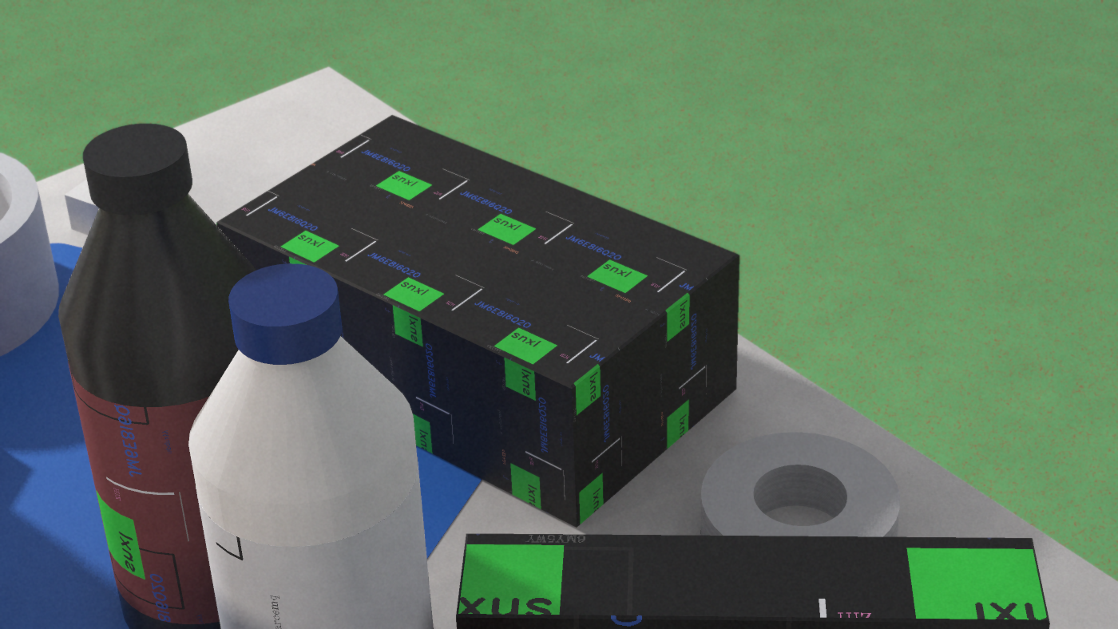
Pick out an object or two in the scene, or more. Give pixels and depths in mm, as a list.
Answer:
- box (509, 309): 718 mm

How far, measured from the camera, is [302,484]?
0.566 meters

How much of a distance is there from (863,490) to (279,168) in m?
0.342

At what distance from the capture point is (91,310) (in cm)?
60.5

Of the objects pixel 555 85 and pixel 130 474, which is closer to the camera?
pixel 130 474

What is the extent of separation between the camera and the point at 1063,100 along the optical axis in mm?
2708

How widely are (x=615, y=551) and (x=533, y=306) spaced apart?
4.40 inches

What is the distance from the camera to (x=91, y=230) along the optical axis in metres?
0.608

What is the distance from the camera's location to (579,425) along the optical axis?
0.695 metres

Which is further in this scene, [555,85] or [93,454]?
[555,85]

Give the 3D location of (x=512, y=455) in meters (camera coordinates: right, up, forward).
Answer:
(-0.016, -0.050, 0.722)

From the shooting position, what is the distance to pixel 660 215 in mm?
2515

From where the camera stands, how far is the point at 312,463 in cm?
56.6

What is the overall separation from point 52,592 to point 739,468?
9.45 inches

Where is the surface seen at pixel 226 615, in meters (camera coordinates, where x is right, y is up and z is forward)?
(-0.099, -0.090, 0.610)

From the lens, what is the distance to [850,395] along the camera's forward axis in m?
2.215

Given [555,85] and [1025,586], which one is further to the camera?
[555,85]

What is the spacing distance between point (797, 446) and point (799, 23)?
224.4 centimetres
